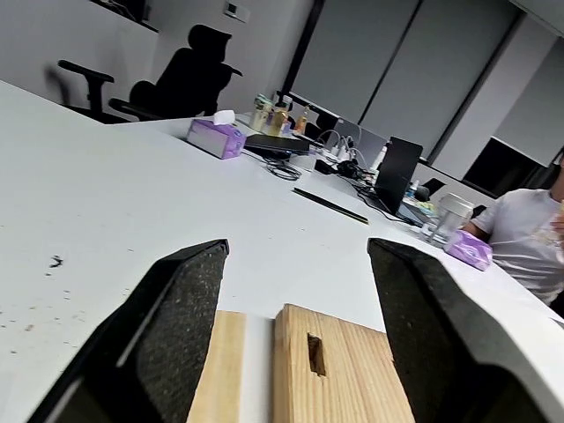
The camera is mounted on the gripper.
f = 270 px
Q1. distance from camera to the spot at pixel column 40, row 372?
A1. The depth is 140 mm.

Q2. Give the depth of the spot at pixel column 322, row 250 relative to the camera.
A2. Estimated at 424 mm.

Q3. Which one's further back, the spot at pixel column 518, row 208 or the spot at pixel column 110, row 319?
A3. The spot at pixel column 518, row 208 is more distant.

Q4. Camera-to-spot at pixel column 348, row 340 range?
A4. I'd say 218 mm.

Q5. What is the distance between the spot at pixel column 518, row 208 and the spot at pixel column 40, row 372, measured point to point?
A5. 1316 mm

